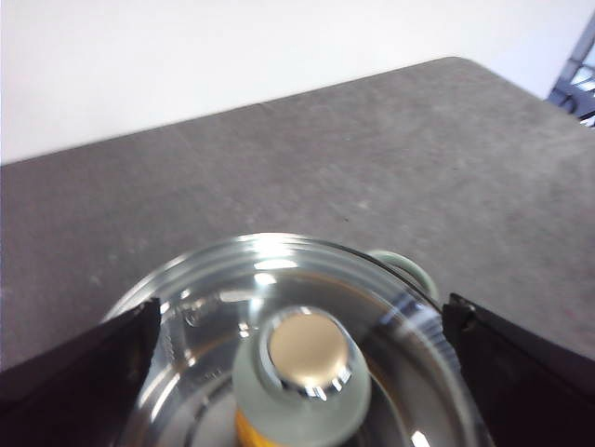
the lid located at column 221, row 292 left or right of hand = left
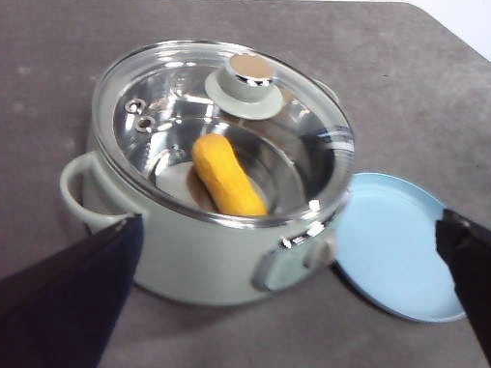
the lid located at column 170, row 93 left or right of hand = left
